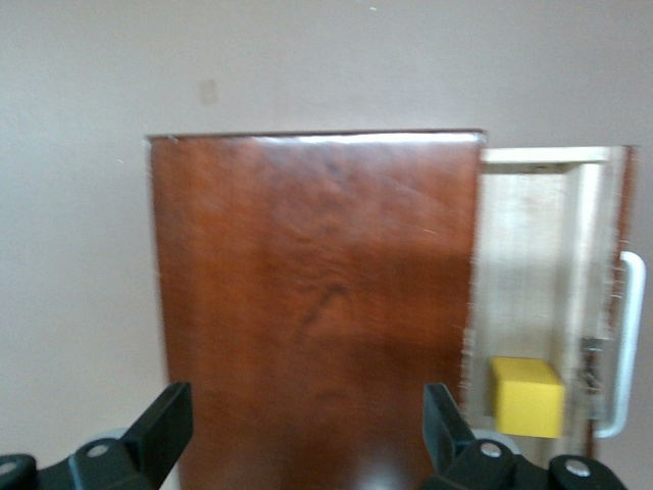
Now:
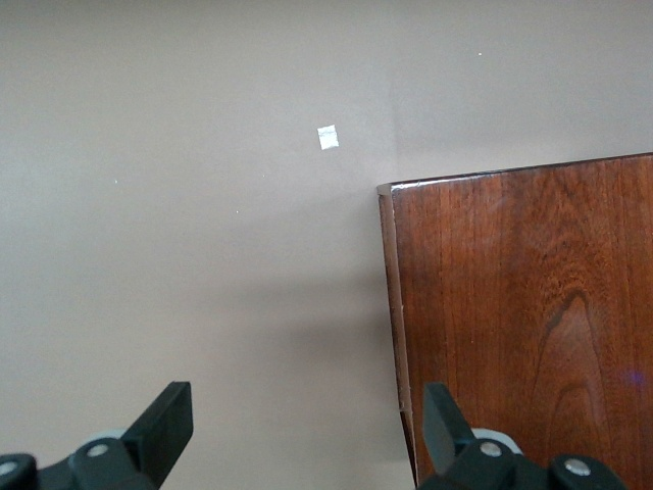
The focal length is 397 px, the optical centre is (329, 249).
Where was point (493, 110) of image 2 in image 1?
[382, 76]
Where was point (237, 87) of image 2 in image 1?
[123, 29]
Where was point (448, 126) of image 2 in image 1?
[331, 90]
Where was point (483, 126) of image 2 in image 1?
[369, 93]
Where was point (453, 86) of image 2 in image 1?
[340, 44]
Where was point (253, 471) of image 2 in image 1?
[123, 416]
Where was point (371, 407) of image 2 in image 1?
hidden
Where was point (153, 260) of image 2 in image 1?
[45, 199]
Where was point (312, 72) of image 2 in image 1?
[195, 19]
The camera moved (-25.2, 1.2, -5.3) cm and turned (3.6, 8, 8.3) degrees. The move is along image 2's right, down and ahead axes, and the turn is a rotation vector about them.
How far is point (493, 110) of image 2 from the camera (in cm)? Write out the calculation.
Match in image 1: (382, 76)
Lens distortion: small
Corrected for the turn = (382, 76) rotated by (-3.6, -8, -8.3) degrees = (303, 104)
Parallax in x = 303 − 493 = -190 px
Pixels from centre = 303 − 329 = -26 px
Depth = (focal length × move right − pixels from centre × move ahead) / parallax = (397 × (-25.2) − (-26) × (-5.3)) / (-190) = (-10004.4 − 137.8) / (-190) = -10142.2 / (-190) = 53.4 cm
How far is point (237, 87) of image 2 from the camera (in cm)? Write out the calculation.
Match in image 1: (123, 29)
Lens distortion: small
Corrected for the turn = (123, 29) rotated by (-3.6, -8, -8.3) degrees = (24, 80)
Parallax in x = 24 − 237 = -213 px
Pixels from centre = 24 − 329 = -305 px
Depth = (focal length × move right − pixels from centre × move ahead) / parallax = (397 × (-25.2) − (-305) × (-5.3)) / (-213) = (-10004.4 − 1616.5) / (-213) = -11620.9 / (-213) = 54.6 cm
